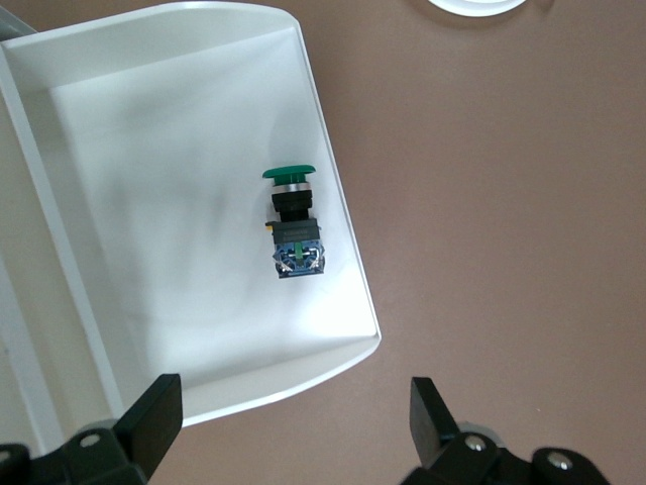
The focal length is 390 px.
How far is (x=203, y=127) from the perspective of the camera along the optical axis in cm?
30.5

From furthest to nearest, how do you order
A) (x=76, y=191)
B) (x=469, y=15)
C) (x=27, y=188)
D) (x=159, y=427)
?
(x=469, y=15), (x=76, y=191), (x=27, y=188), (x=159, y=427)

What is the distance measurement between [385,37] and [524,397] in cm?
37.9

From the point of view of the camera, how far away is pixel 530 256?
382 mm

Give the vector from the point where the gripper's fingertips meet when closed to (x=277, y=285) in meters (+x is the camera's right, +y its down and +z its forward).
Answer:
(-0.027, -0.027, 0.144)

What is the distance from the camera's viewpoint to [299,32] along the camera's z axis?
0.302 meters

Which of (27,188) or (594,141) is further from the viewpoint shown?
(594,141)

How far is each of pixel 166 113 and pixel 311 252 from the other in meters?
0.160

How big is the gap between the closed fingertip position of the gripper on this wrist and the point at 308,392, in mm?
237

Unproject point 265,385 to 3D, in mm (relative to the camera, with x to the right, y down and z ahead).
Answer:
(-43, 101, 279)

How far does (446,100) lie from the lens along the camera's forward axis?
0.375 metres

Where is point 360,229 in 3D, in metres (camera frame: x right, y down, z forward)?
(0.034, -0.014, 0.379)

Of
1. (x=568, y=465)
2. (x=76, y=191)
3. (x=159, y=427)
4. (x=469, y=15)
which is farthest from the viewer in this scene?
(x=469, y=15)

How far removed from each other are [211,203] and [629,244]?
400 millimetres

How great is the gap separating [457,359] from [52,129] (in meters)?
0.409

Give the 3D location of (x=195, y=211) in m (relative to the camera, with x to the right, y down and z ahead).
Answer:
(-0.102, -0.025, 0.307)

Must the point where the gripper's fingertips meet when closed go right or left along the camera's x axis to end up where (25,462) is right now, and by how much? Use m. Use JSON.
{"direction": "left", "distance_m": 0.067}

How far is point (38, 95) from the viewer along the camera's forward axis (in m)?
0.303

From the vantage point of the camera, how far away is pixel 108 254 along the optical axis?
30.8 centimetres

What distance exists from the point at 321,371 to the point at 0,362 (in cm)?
19.3

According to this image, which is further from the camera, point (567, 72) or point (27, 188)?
point (567, 72)

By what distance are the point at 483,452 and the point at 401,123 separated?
1.065 feet

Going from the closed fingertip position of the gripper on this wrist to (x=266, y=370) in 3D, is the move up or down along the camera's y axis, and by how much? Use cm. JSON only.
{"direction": "down", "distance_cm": 3.9}

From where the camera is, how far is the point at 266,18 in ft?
0.954

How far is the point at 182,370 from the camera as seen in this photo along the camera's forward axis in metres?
0.312

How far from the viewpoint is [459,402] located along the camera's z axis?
387 mm
